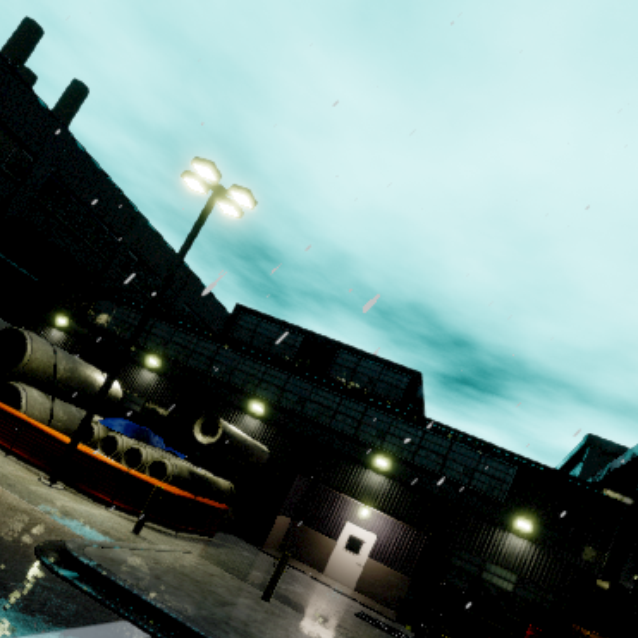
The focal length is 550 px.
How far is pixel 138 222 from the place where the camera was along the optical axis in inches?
1562

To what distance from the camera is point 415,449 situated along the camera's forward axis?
869 inches

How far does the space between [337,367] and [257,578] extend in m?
13.9

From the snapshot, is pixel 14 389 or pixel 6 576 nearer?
pixel 6 576

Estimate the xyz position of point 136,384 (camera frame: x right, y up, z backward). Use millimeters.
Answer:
(-8679, -3298, -26400)

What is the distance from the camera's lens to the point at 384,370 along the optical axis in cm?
2710

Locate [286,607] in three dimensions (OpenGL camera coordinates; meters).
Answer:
(-0.79, -7.00, -12.41)

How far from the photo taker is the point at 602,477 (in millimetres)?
26694

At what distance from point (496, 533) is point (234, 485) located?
1095cm

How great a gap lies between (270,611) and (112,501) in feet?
20.0

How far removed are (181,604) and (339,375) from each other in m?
19.0

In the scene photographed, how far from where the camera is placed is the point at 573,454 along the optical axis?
42831 millimetres

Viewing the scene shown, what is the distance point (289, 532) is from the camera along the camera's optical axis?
23597 millimetres

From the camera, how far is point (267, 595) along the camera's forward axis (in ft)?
39.7

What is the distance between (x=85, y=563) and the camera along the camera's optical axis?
882 cm

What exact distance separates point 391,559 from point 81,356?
1795cm

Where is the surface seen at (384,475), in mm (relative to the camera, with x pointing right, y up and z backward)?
(2701, -6505, -21780)

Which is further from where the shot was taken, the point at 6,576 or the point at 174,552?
the point at 174,552

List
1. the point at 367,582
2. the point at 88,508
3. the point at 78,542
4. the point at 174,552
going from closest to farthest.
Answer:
the point at 78,542 < the point at 174,552 < the point at 88,508 < the point at 367,582

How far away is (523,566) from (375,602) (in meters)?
6.23

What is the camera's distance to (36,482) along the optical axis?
14.4 meters

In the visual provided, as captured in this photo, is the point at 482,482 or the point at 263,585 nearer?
the point at 263,585

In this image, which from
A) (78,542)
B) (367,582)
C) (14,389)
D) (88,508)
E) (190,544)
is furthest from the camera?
(367,582)
